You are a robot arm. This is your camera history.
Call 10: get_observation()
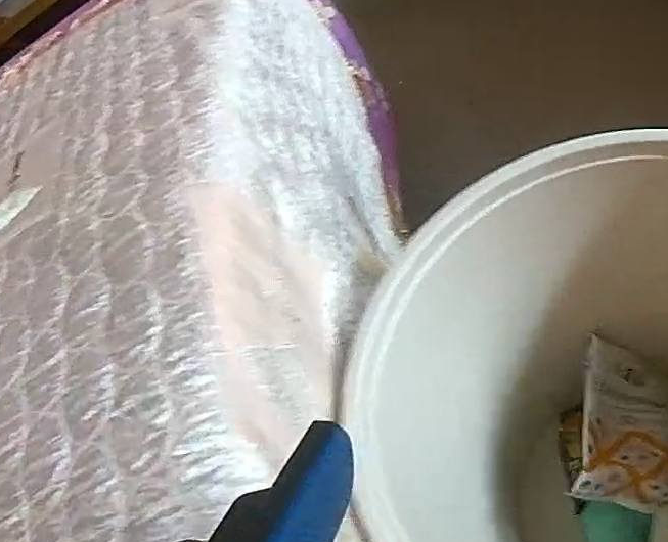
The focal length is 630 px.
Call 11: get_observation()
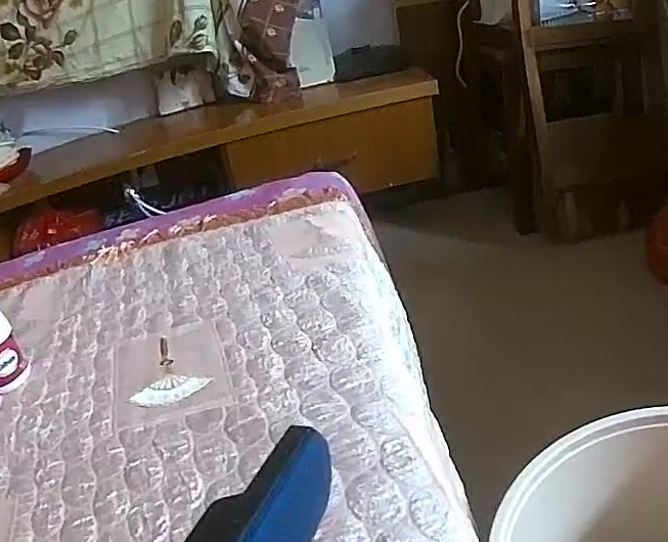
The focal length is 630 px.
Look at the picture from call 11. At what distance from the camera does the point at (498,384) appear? 107.4 cm
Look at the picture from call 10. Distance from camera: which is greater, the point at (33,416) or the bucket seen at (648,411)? the bucket seen at (648,411)
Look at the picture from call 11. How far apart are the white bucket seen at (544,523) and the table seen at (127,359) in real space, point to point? 37.6 cm
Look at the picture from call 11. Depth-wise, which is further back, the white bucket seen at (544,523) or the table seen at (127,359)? the table
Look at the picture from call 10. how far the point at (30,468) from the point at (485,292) 25.1 cm
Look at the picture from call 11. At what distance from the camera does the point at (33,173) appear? 157.7 cm
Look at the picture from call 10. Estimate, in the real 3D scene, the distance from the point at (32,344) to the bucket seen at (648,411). 38.6 cm
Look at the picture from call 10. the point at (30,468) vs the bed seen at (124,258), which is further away the bed seen at (124,258)
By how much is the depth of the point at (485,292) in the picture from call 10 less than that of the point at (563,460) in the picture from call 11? 8.6 cm
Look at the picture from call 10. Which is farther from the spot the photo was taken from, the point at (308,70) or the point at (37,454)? the point at (308,70)
